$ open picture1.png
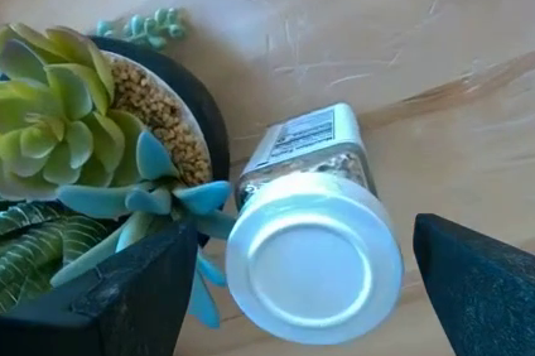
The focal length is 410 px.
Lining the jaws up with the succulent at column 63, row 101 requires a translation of 7.4 cm to the left and 2.9 cm up.
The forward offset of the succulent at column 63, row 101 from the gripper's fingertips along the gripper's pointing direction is 3.1 cm.
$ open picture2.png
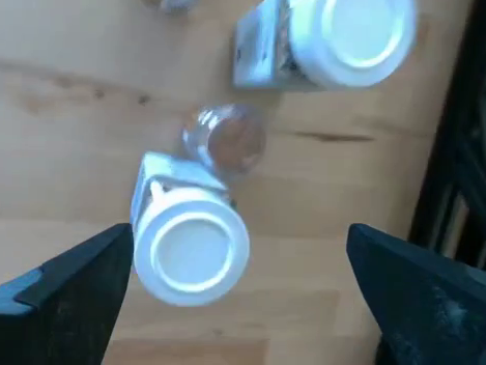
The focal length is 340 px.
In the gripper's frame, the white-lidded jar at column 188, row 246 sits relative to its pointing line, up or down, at 1.2 cm down.
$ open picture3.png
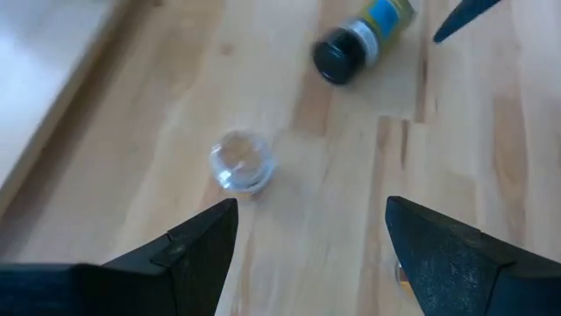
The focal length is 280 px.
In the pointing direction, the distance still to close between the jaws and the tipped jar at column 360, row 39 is 16.0 cm.
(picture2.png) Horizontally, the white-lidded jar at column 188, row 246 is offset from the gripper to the left.
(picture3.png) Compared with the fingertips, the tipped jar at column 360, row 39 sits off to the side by 5.4 cm to the right.
